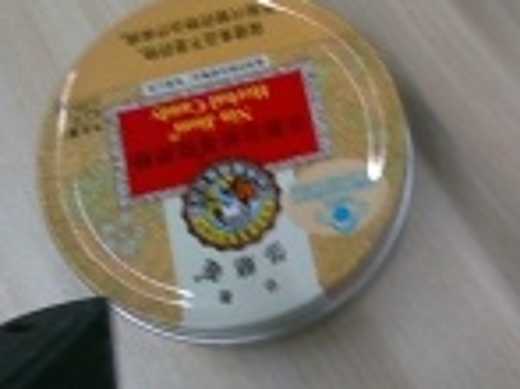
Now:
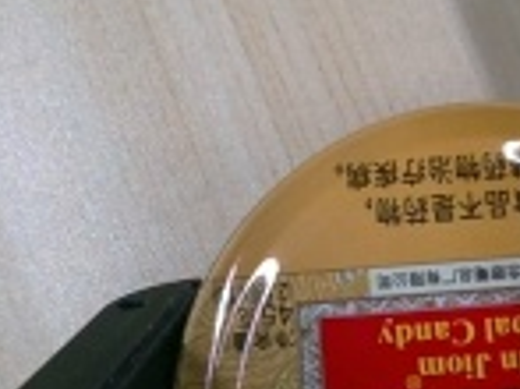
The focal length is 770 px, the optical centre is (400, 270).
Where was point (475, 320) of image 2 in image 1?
[205, 99]
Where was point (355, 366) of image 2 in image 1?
[139, 133]
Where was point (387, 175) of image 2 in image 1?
[148, 34]
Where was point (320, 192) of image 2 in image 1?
[111, 49]
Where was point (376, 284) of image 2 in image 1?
[147, 90]
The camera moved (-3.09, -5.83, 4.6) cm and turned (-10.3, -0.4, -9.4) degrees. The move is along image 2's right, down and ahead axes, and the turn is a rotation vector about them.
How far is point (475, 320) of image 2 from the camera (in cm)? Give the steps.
In image 1: (205, 99)
Lens distortion: small
With the camera's turn undone = (205, 99) rotated by (10.3, 0.4, 9.4) degrees = (243, -85)
Disparity in y = -85 - 320 = -405 px
Pixels from centre = -85 - 270 = -355 px
Depth = (focal length * move down - pixels from centre * move ahead) / disparity = (770 * (-5.83) - (-355) * 4.6) / (-405) = (-4489.1 - (-1633)) / (-405) = -2856.1 / (-405) = 7.1 cm
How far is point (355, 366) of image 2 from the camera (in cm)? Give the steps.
In image 1: (139, 133)
Lens distortion: small
With the camera's turn undone = (139, 133) rotated by (10.3, 0.4, 9.4) degrees = (170, -59)
Disparity in y = -59 - 366 = -425 px
Pixels from centre = -59 - 270 = -329 px
Depth = (focal length * move down - pixels from centre * move ahead) / disparity = (770 * (-5.83) - (-329) * 4.6) / (-425) = (-4489.1 - (-1513.4)) / (-425) = -2975.7 / (-425) = 7.0 cm
